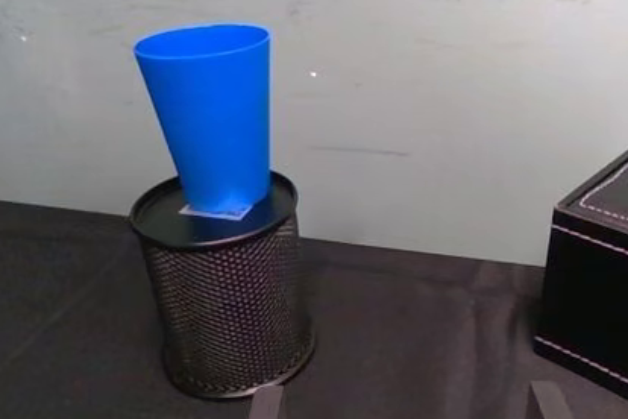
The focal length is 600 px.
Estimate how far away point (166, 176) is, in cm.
82.6
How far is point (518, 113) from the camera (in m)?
0.629
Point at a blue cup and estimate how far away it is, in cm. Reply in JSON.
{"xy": [207, 73], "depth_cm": 25.5}
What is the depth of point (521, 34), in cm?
58.8
